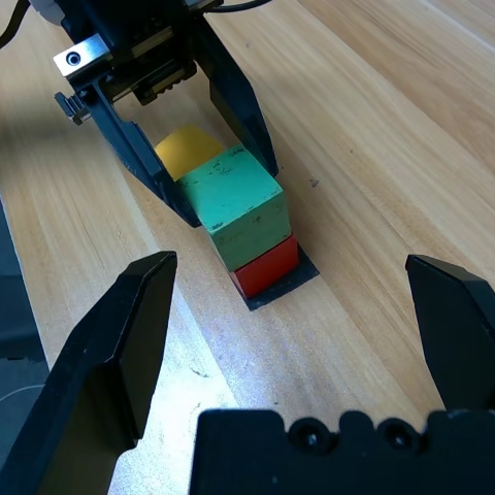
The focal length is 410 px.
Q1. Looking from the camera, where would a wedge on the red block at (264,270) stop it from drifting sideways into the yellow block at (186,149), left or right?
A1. left

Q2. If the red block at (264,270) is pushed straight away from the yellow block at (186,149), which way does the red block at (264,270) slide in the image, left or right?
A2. right

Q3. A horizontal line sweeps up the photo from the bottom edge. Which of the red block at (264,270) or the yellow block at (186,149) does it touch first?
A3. the red block

